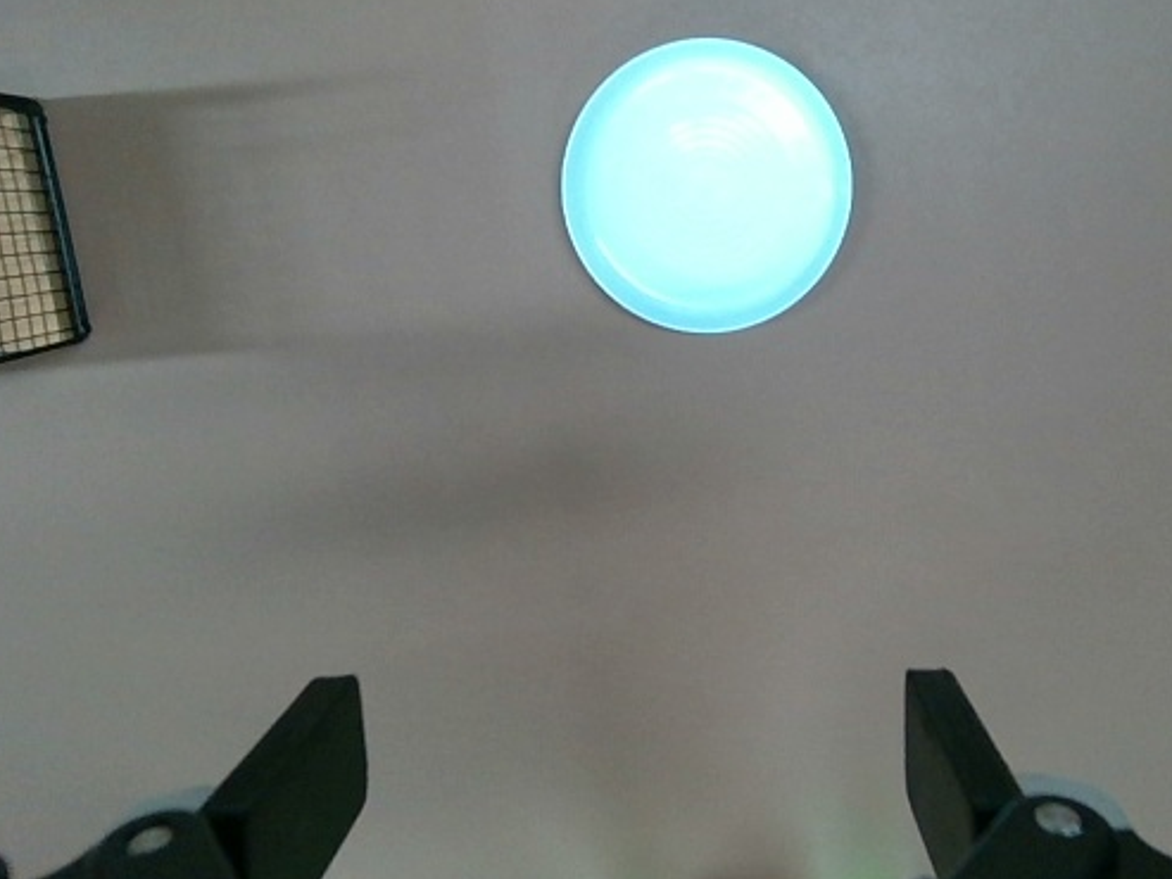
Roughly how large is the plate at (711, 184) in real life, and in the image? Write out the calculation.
True span ≈ 18.7 cm
Edges: (706, 39), (706, 333)
Span in pixels = 333 − 39 = 294 px
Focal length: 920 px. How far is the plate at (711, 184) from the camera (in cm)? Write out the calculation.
Distance from the camera = focal length × true span ÷ span in pixels = 920 × 18.7 ÷ 294 = 58.5 cm
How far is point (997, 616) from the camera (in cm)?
65.9
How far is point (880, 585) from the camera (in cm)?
65.5
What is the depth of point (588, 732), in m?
0.677
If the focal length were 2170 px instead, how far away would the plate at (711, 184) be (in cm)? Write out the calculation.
Distance from the camera = focal length × true span ÷ span in pixels = 2170 × 18.7 ÷ 294 = 138.0 cm
